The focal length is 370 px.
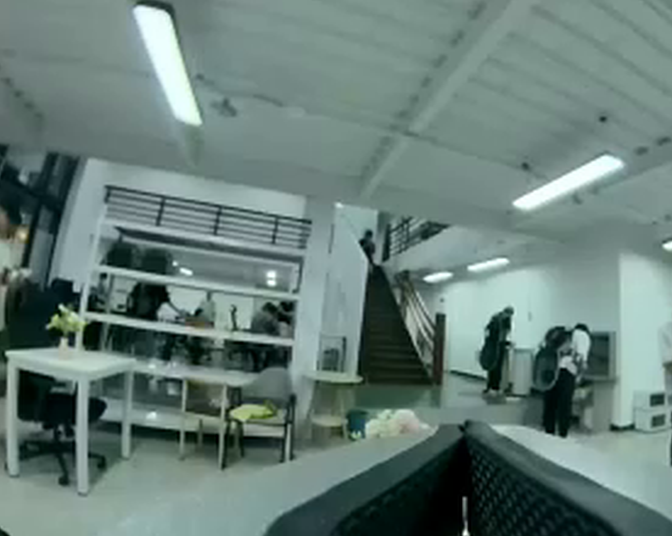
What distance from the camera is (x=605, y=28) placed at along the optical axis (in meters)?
1.408

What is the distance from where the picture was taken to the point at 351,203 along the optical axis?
13.831ft

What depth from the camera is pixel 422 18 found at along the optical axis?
1762mm

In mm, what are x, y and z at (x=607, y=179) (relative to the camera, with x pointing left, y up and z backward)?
(-2521, 846, -2782)

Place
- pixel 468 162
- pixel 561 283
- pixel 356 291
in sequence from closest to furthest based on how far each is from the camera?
pixel 468 162 → pixel 561 283 → pixel 356 291

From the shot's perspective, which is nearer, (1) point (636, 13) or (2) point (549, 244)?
(1) point (636, 13)

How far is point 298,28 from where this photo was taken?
6.694 feet

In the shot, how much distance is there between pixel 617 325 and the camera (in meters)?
3.624

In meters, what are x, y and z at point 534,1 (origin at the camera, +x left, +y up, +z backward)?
(-0.815, 1.213, -1.242)

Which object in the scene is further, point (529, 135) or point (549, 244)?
point (549, 244)

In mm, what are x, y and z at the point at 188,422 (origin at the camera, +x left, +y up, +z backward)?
(1305, -1312, -3150)

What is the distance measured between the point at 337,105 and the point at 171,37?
140.5 cm

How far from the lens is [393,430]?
29.84 inches

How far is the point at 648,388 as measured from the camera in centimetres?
354.7

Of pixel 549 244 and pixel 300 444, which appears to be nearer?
pixel 300 444

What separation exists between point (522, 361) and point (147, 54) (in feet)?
17.695

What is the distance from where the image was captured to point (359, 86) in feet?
8.261

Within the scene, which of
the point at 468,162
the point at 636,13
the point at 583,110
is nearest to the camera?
the point at 636,13

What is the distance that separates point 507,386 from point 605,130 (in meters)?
3.857

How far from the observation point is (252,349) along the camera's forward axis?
631.5 centimetres

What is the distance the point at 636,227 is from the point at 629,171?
1.905 meters

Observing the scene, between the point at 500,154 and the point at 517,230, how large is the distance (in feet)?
5.643

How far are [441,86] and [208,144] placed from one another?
8.835 ft
